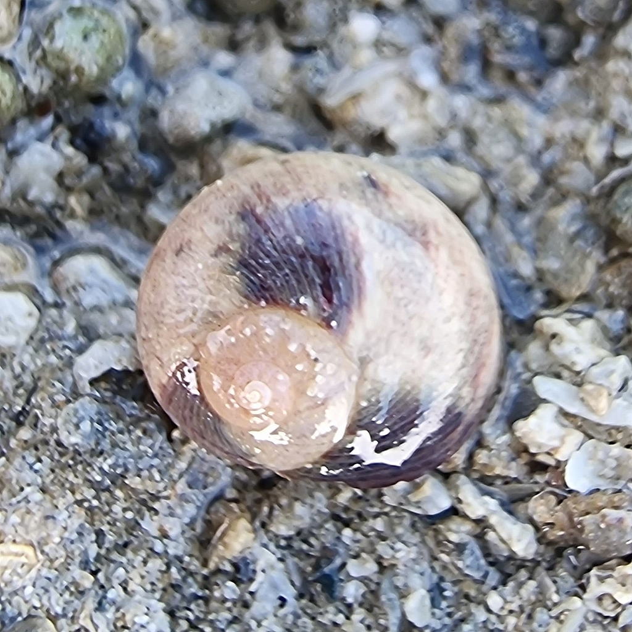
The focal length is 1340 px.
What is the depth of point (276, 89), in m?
0.053
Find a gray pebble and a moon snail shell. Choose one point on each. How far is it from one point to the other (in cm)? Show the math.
Gray pebble: at (568, 249), depth ~ 5.1 cm
Moon snail shell: at (320, 321), depth ~ 4.4 cm
Offset in the image plane ~ 1.0 cm
Depth offset = 5.1 - 4.4 = 0.7 cm
Distance = sqrt(offset in the image plane**2 + depth offset**2) = sqrt(1.0**2 + 0.7**2) = 1.2 cm
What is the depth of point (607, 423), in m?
0.048
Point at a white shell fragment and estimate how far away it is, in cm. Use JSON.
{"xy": [495, 518], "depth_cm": 4.8}
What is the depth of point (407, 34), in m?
0.053
